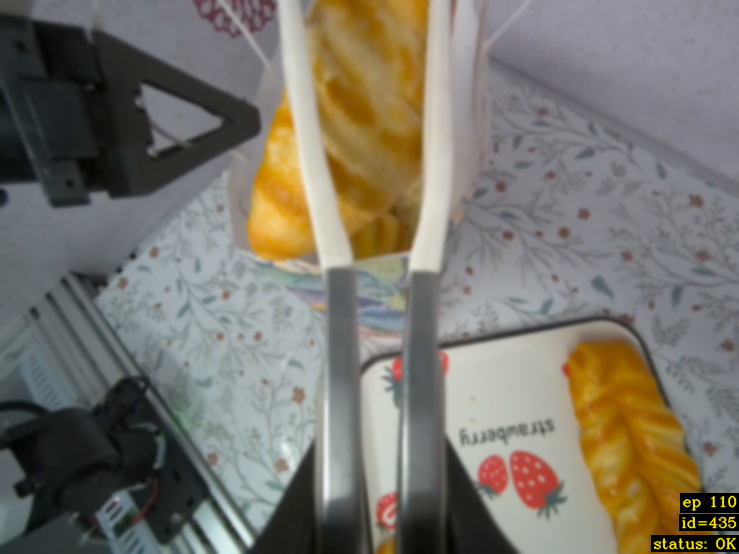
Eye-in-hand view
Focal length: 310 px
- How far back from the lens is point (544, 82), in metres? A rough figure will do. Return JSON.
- {"value_m": 0.51}
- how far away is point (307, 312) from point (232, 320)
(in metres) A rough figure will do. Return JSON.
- {"value_m": 0.11}
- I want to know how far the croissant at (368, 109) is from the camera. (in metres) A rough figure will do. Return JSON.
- {"value_m": 0.11}
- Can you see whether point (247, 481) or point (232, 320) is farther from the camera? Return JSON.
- {"value": "point (232, 320)"}
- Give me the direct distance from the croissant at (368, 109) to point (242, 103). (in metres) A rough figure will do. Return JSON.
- {"value_m": 0.12}
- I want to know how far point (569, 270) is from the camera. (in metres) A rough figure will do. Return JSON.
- {"value_m": 0.40}
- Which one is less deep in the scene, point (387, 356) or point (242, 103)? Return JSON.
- {"value": "point (242, 103)"}
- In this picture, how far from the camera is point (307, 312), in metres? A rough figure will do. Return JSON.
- {"value_m": 0.44}
